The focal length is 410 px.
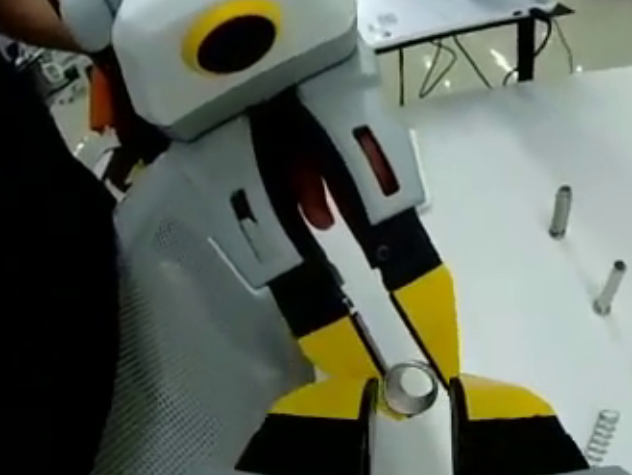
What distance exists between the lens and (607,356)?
24.5 centimetres

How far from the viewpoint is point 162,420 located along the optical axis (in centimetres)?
23.5

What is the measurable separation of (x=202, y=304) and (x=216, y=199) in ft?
0.62

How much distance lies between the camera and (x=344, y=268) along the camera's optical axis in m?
0.39

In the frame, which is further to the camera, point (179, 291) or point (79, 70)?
point (79, 70)

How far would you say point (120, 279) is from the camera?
0.25 meters

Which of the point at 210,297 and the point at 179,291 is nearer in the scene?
the point at 179,291

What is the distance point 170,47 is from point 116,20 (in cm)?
1.8

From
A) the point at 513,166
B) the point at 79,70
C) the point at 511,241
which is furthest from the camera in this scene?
the point at 79,70

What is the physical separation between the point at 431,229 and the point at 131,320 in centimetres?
28.5

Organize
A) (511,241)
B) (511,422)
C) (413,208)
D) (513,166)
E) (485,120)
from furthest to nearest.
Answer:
(485,120) → (513,166) → (511,241) → (413,208) → (511,422)

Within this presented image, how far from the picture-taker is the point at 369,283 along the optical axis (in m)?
0.37

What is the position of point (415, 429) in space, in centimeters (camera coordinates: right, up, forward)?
(6.5, -14.0, 26.3)

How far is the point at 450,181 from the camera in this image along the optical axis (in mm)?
432

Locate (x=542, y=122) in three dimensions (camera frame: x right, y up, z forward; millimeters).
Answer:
(296, 152, 462)

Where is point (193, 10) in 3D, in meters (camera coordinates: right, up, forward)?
(-0.033, 0.053, 0.085)

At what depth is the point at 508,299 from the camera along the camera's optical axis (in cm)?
31.1

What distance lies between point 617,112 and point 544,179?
210mm

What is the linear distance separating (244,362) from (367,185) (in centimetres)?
24.2

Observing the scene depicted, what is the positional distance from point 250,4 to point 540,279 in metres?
0.32

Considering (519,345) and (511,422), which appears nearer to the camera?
(511,422)

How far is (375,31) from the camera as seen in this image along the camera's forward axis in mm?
459

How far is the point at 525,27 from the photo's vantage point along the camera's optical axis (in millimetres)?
599
